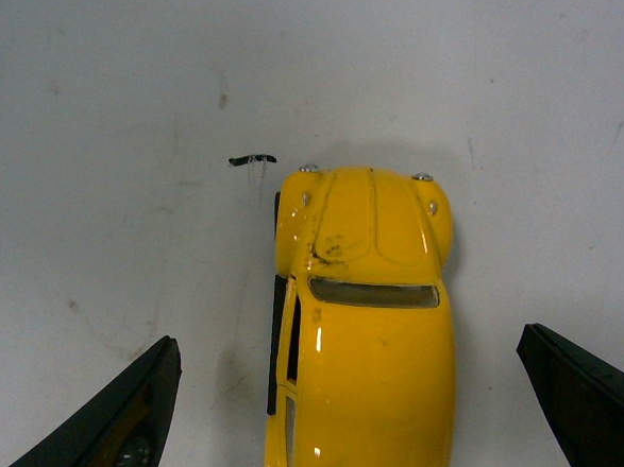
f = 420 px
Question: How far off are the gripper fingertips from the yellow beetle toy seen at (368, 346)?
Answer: 1.1 cm

